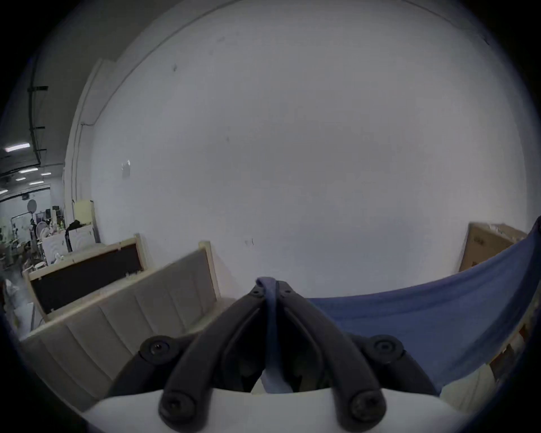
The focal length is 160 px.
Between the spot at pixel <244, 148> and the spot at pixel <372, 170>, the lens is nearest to the spot at pixel <372, 170>.
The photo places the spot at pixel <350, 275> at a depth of 669 millimeters.
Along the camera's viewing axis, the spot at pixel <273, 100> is 631 millimeters out.
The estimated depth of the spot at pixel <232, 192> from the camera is 779 millimeters.
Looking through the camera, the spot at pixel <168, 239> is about 1003 millimeters away.
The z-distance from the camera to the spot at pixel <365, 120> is 525 millimeters.
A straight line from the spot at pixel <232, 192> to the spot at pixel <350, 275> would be 701 millimeters long.
